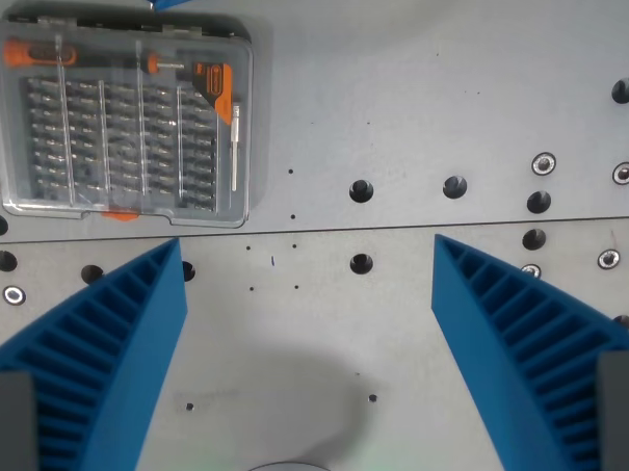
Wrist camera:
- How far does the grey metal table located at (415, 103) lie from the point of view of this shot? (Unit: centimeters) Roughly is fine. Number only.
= 44
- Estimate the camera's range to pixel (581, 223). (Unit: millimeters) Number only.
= 484
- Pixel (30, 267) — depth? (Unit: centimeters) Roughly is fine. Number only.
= 48
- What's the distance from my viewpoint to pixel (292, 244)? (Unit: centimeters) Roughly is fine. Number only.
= 49
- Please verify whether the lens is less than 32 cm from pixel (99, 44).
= no
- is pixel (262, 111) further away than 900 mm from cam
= no
